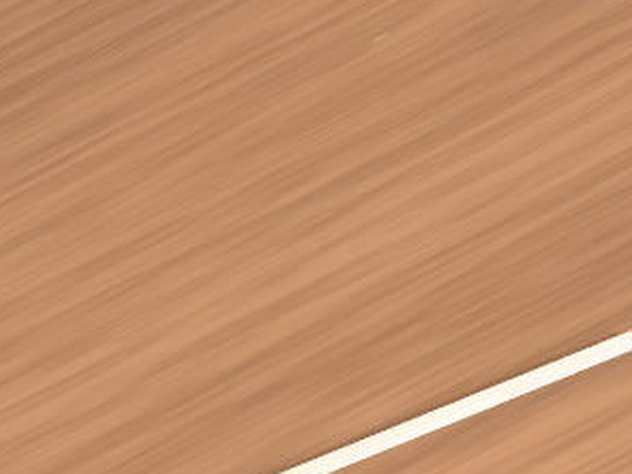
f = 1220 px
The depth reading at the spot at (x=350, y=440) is 24.0 centimeters.
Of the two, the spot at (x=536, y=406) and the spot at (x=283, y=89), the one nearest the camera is the spot at (x=536, y=406).
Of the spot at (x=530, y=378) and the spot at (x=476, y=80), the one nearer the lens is the spot at (x=530, y=378).
